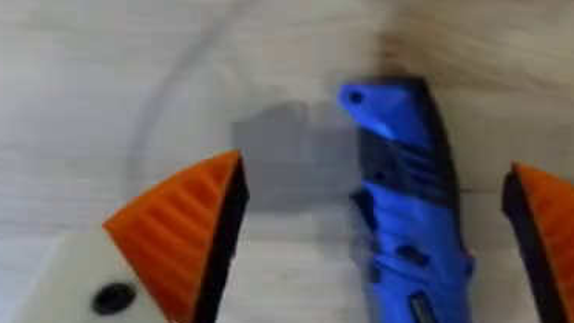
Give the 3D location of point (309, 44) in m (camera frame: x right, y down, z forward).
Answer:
(0.012, -0.060, 0.289)

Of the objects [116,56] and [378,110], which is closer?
[378,110]

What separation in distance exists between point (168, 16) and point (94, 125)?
0.219ft

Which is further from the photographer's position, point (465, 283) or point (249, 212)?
point (249, 212)

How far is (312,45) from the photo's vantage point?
0.947ft

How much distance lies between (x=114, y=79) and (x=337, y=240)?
0.463 feet

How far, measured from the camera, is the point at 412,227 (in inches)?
10.56

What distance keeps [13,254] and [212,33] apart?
0.155m

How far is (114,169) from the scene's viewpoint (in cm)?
30.5

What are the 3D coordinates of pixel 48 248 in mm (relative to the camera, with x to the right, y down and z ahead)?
(-122, 45, 315)

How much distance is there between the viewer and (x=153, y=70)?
11.58 inches

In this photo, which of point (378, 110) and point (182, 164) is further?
point (182, 164)

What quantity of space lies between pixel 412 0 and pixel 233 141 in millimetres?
117

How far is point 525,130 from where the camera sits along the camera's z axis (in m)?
0.295

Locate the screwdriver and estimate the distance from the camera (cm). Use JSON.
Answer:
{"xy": [406, 272], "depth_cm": 27.1}

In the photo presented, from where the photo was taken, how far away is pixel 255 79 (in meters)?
0.293

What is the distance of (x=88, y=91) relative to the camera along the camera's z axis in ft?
0.975

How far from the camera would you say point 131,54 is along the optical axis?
0.961 ft
